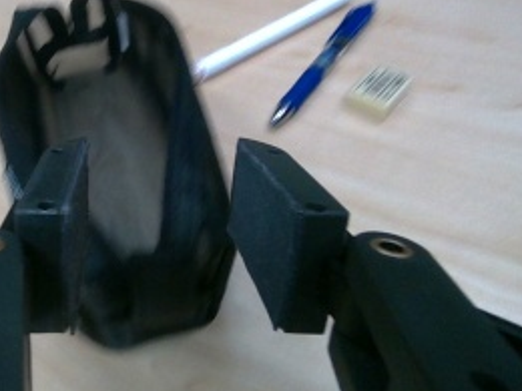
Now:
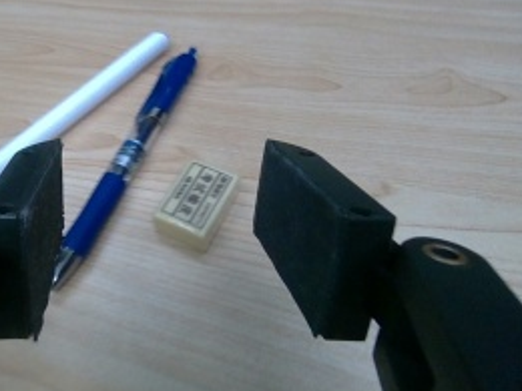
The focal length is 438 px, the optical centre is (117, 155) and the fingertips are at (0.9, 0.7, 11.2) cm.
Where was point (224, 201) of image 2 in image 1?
[399, 93]
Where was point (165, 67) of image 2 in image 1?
[349, 12]
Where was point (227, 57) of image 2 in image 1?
[398, 12]
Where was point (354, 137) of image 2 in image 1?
[505, 71]
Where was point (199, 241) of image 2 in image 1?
[379, 112]
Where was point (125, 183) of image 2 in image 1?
[323, 77]
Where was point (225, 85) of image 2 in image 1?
[396, 30]
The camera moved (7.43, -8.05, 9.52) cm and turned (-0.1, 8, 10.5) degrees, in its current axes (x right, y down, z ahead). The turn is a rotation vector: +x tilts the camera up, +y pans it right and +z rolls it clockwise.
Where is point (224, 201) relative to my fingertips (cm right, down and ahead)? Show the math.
Match in image 1: (399, 93)
Lens distortion: small
With the camera's turn undone = (399, 93) rotated by (0.1, -8, -10.5) degrees = (305, 55)
Disparity in y = 55 − 201 = -146 px
Pixels from centre = 55 − 155 = -100 px
Depth = (focal length × move down − pixels from centre × move ahead) / disparity = (438 × (-8.05) − (-100) × 9.52) / (-146) = (-3525.9 − (-952)) / (-146) = -2573.9 / (-146) = 17.6 cm
Right of the camera = (x − centre x) × depth / focal length = (224 − 117) × 17.6 / 438 = 4.3 cm
Down from the camera = (y − centre y) × depth / focal length = (201 − 155) × 17.6 / 438 = 1.8 cm
From the fingertips = (right, down, depth) − fingertips = (4.3, 1.8, 17.6) − (0.9, 0.7, 11.2) = (3.4, 1.1, 6.4) cm
Between the fingers? no
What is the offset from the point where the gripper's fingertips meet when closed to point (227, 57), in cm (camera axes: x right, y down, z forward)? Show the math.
Match in image 1: (398, 12)
Lens distortion: small
With the camera's turn undone = (398, 12) rotated by (0.1, -8, -10.5) degrees = (291, -19)
Disparity in y = -19 − 57 = -76 px
Pixels from centre = -19 − 155 = -174 px
Depth = (focal length × move down − pixels from centre × move ahead) / disparity = (438 × (-8.05) − (-174) × 9.52) / (-76) = (-3525.9 − (-1656.48)) / (-76) = -1869.42 / (-76) = 24.6 cm
Right of the camera = (x − centre x) × depth / focal length = (227 − 117) × 24.6 / 438 = 6.2 cm
Down from the camera = (y − centre y) × depth / focal length = (57 − 155) × 24.6 / 438 = -5.5 cm
From the fingertips = (right, down, depth) − fingertips = (6.2, -5.5, 24.6) − (0.9, 0.7, 11.2) = (5.3, -6.2, 13.4) cm
Between the fingers? no
